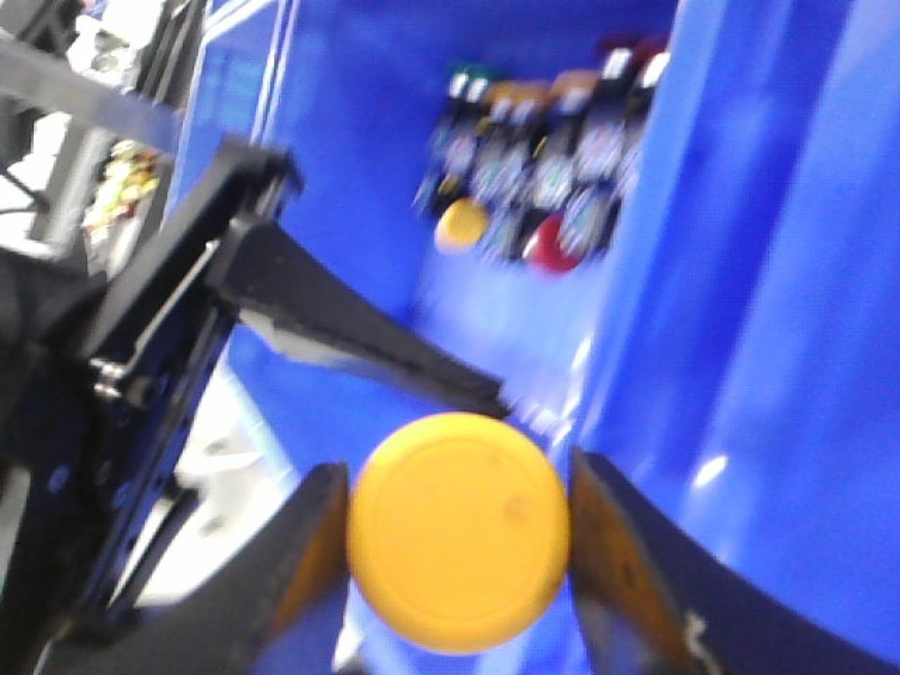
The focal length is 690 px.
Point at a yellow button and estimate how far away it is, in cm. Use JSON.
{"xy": [457, 526], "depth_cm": 10.5}
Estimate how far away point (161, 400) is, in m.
0.16
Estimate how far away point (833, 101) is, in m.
0.13
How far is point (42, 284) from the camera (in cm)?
14.6
